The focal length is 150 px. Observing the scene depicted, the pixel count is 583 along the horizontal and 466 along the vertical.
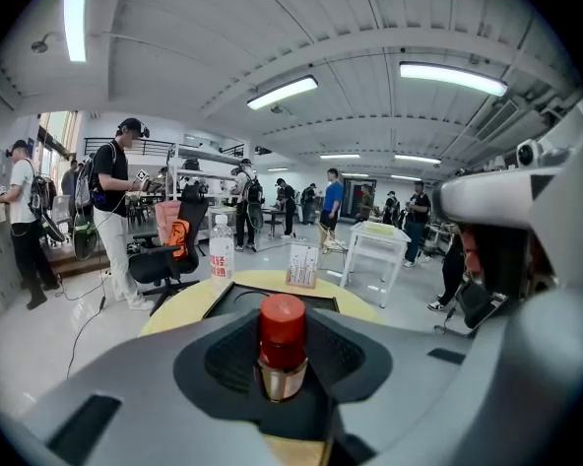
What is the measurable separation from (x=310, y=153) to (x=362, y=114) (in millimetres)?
2762

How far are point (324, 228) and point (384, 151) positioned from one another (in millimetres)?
3540

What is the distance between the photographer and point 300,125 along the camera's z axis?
10.456ft

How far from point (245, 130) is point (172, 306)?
14.154ft

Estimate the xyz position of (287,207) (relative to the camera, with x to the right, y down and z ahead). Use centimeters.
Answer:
(-10.9, -64.7, 369.3)

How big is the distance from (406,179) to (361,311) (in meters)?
6.690

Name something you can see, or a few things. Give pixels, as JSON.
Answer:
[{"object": "red cap", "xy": [284, 319]}, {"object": "box", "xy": [291, 299]}]

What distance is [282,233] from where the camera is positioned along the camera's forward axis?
13.318ft

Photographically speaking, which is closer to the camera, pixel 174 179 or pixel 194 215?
pixel 194 215

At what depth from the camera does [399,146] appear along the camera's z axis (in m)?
3.293

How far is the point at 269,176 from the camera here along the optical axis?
17.581 feet

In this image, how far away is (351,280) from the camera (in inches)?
75.49

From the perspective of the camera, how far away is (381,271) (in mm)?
2230

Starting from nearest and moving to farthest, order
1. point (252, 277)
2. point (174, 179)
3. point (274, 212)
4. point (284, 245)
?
point (252, 277) → point (174, 179) → point (284, 245) → point (274, 212)

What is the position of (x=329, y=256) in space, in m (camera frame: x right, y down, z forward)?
(0.733, 0.454, 2.800)

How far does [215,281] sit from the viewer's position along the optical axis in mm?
367

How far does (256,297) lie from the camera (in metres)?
0.301
